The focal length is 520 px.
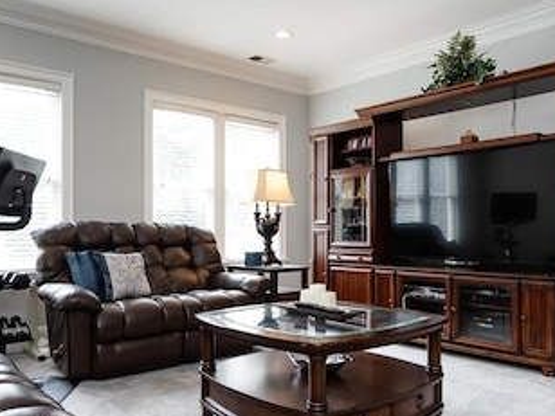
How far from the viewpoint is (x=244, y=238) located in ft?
19.8

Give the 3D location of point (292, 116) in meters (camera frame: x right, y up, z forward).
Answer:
(0.19, 1.12, 6.49)

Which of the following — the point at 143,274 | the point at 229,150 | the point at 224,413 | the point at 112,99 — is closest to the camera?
the point at 224,413

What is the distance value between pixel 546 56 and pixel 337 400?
3.60 m

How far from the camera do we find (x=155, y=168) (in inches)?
209

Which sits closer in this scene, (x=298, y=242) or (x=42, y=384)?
(x=42, y=384)

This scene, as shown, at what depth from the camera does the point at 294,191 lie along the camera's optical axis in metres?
6.47

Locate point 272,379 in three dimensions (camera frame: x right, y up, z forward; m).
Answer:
(-0.02, -0.90, 2.70)

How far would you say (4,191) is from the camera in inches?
126

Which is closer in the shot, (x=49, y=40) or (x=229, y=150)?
(x=49, y=40)

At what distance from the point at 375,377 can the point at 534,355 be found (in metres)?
1.74

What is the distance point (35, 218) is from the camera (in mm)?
4553

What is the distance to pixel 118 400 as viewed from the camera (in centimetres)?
311

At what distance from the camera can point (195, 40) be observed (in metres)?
5.20

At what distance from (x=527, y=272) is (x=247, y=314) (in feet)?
7.65

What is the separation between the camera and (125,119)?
504 centimetres

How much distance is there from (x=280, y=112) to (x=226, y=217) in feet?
4.88

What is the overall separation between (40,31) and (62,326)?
8.55ft

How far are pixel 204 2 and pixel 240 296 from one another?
7.91 ft

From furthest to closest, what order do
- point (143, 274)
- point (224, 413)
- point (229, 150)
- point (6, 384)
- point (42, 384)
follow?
point (229, 150)
point (143, 274)
point (42, 384)
point (224, 413)
point (6, 384)

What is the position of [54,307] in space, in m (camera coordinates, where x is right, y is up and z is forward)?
(-1.52, -0.68, 3.57)

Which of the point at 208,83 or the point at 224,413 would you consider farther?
the point at 208,83

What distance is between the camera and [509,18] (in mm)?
4584
